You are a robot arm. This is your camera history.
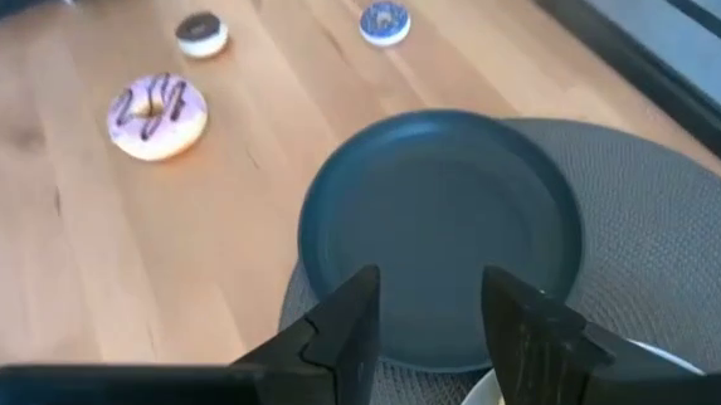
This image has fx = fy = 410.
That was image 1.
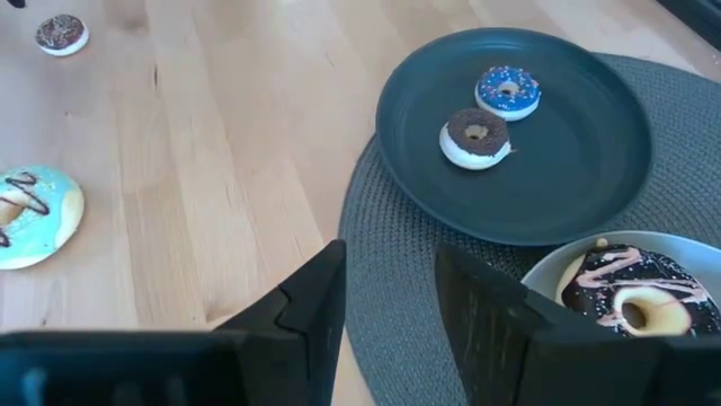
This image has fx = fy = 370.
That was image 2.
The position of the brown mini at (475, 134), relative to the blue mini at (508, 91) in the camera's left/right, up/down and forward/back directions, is 3.2 cm to the left, 3.8 cm down and 1.7 cm back.
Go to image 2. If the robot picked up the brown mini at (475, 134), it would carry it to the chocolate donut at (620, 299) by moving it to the right in the frame.
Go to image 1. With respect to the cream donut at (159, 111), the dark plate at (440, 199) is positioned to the right in the frame.
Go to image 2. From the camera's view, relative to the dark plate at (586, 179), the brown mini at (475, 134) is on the left.
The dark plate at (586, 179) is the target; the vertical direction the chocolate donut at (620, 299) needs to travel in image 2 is up.
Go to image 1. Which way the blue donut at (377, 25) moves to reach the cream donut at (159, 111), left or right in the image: left.
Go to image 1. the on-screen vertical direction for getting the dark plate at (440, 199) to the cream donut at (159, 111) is up
